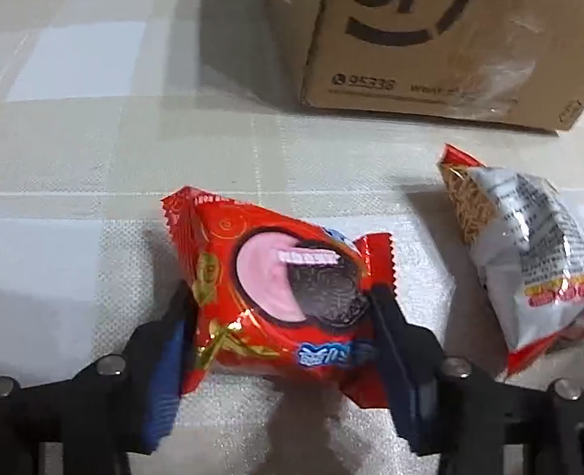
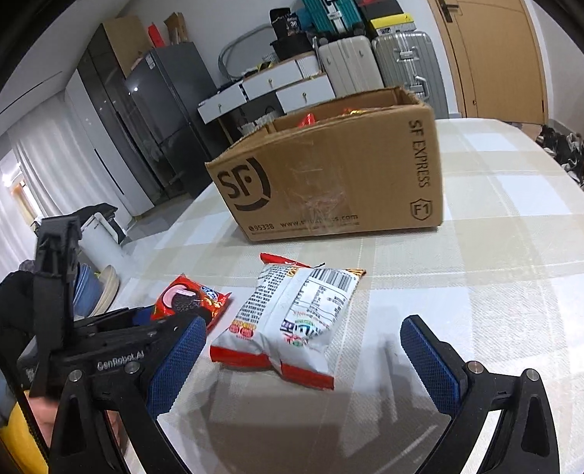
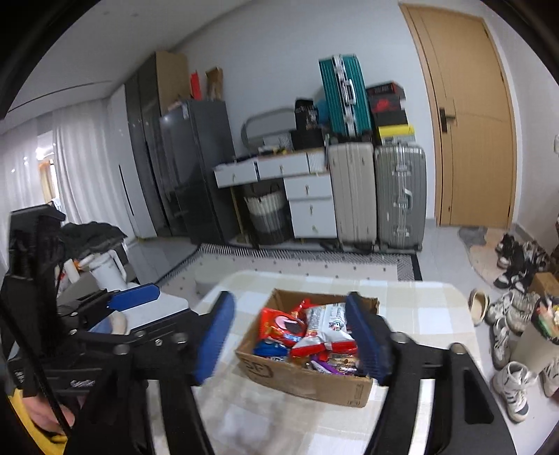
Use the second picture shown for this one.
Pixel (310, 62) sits 46.7 inches from the camera.
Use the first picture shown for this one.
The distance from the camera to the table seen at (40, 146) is 6.2 inches.
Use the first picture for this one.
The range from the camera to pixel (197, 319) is 4.3 inches.
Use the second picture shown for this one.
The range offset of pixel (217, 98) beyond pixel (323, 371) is 55.3 inches.
